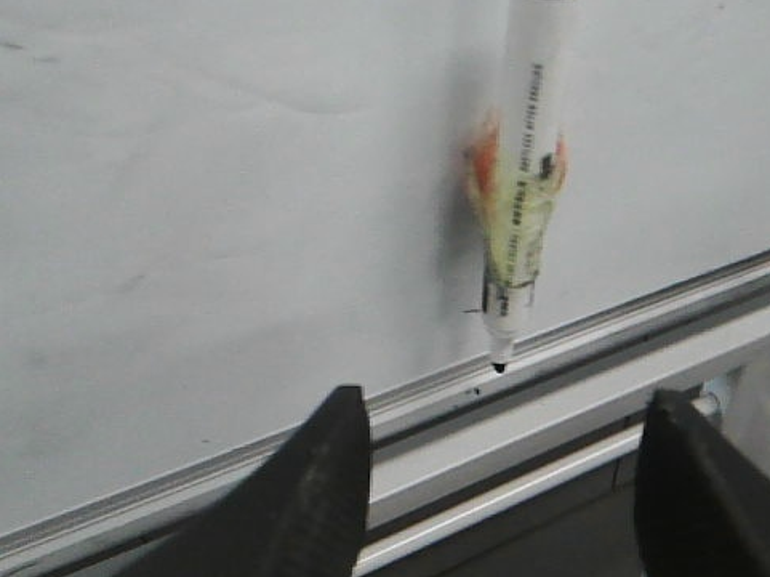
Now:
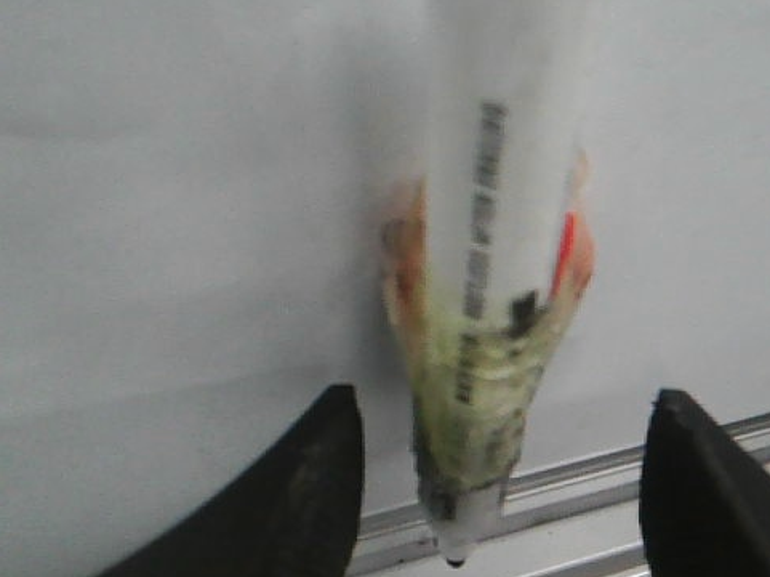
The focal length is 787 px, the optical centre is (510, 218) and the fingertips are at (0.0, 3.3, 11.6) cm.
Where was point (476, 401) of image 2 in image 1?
[523, 222]
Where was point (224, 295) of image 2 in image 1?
[382, 198]
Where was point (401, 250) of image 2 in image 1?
[477, 158]
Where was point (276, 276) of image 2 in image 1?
[408, 185]
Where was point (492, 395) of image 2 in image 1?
[530, 218]
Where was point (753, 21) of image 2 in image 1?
[632, 27]
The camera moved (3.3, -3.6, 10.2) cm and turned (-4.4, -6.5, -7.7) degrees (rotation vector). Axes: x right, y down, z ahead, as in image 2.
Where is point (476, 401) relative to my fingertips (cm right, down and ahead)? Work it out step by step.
Same point in image 1: (523, 222)
Lens distortion: small
Without the rotation = (523, 222) rotated by (4.4, 6.5, 7.7) degrees = (616, 169)
Parallax in y = 169 - 401 = -232 px
Pixels from centre = 169 - 218 = -49 px
Depth = (focal length * move down - pixels from centre * move ahead) / parallax = (787 * (-3.6) - (-49) * 10.2) / (-232) = (-2833.2 - (-499.8)) / (-232) = -2333.4 / (-232) = 10.1 cm
Right of the camera = (x - centre x) * depth / focal length = (476 - 510) * 10.1 / 787 = -0.4 cm
Down from the camera = (y - centre y) * depth / focal length = (401 - 218) * 10.1 / 787 = 2.3 cm
From the fingertips = (right, down, depth) - fingertips = (-0.4, 2.3, 10.1) - (0.0, 3.3, 11.6) = (-0.4, -1.0, -1.5) cm
Between the fingers? maybe
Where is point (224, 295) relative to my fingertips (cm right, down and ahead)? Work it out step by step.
Same point in image 1: (382, 198)
Lens distortion: small
Without the rotation = (382, 198) rotated by (4.4, 6.5, 7.7) degrees = (480, 127)
Parallax in x = 480 - 224 = 256 px
Pixels from centre = 480 - 510 = -30 px
Depth = (focal length * move right - pixels from centre * move ahead) / parallax = (787 * 3.3 - (-30) * 10.2) / 256 = (2597.1 - (-306)) / 256 = 2903.1 / 256 = 11.3 cm
Right of the camera = (x - centre x) * depth / focal length = (224 - 510) * 11.3 / 787 = -4.1 cm
Down from the camera = (y - centre y) * depth / focal length = (295 - 218) * 11.3 / 787 = 1.1 cm
From the fingertips = (right, down, depth) - fingertips = (-4.1, 1.1, 11.3) - (0.0, 3.3, 11.6) = (-4.1, -2.2, -0.3) cm
Between the fingers? no
